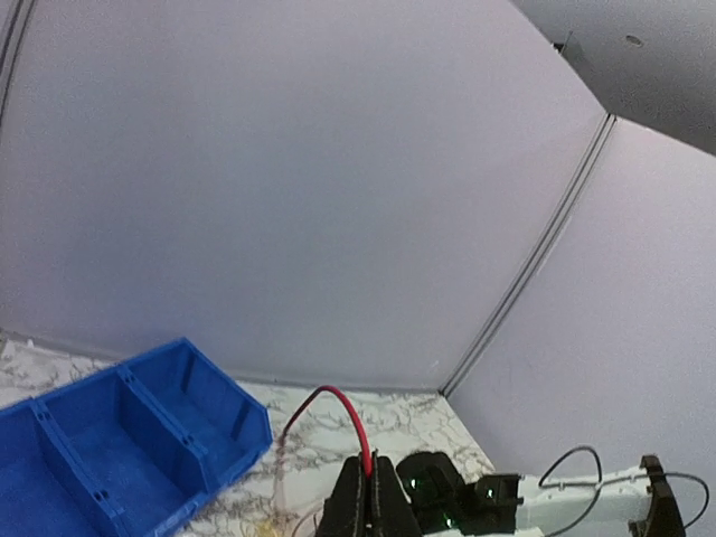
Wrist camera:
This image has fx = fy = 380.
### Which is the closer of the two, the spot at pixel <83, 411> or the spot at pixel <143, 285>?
the spot at pixel <83, 411>

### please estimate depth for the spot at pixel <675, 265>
roughly 642 millimetres

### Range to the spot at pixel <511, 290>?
roughly 990 millimetres

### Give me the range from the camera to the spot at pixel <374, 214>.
roughly 706 millimetres

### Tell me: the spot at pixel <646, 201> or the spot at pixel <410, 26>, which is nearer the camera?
the spot at pixel <410, 26>

